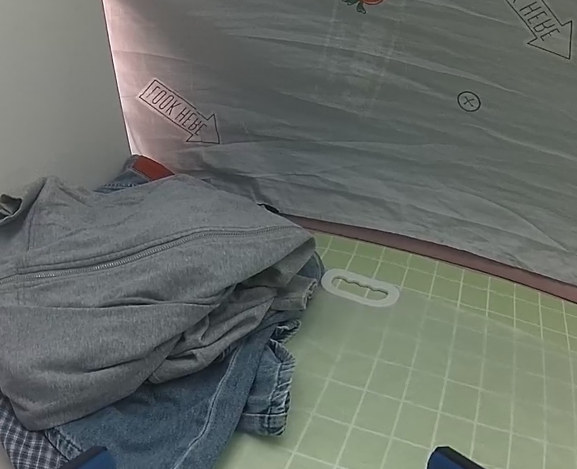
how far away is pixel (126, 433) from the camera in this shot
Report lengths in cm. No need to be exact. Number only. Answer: 36
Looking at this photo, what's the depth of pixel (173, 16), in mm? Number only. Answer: 605
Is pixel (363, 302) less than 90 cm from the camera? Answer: Yes.
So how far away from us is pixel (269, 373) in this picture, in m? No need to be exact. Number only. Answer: 0.41
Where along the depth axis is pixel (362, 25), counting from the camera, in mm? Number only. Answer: 550
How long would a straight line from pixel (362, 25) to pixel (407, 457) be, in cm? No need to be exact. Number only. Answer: 49
